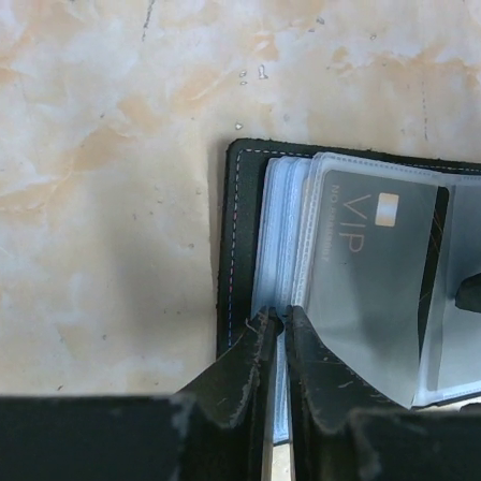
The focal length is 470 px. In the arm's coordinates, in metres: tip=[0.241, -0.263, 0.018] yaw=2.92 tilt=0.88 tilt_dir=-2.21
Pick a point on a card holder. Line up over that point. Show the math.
Card holder: at (244, 247)
Going straight down, the gripper lands at: (266, 311)
Gap right in the picture ≈ -0.010 m
Gap up in the picture ≈ 0.022 m
Picture right, in the arm's axes = (cos(yaw), sin(yaw)) = (cos(2.92), sin(2.92)) = (-0.976, 0.220)
Picture up, in the arm's axes = (-sin(yaw), cos(yaw)) = (-0.220, -0.976)
Move = gap right · picture right + gap up · picture up = -0.010 · (-0.976, 0.220) + 0.022 · (-0.220, -0.976) = (0.005, -0.024) m
New position = tip + move = (0.241, -0.263) + (0.005, -0.024) = (0.246, -0.287) m
Length of the move = √(0.005² + (-0.024)²) = 0.025 m
Lined up to begin with (within 0.02 m)? 0.025 ≥ 0.02, so no
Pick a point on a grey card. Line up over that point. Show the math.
Grey card: at (369, 268)
Going straight down, the gripper lands at: (266, 311)
Gap right in the picture ≈ 0.038 m
Gap up in the picture ≈ 0.013 m
Picture right, in the arm's axes = (cos(yaw), sin(yaw)) = (cos(2.92), sin(2.92)) = (-0.976, 0.220)
Picture up, in the arm's axes = (-sin(yaw), cos(yaw)) = (-0.220, -0.976)
Move = gap right · picture right + gap up · picture up = 0.038 · (-0.976, 0.220) + 0.013 · (-0.220, -0.976) = (-0.040, -0.004) m
New position = tip + move = (0.241, -0.263) + (-0.040, -0.004) = (0.201, -0.267) m
Length of the move = √((-0.040)² + (-0.004)²) = 0.040 m
Lined up to begin with (within 0.02 m)? 0.040 ≥ 0.02, so no
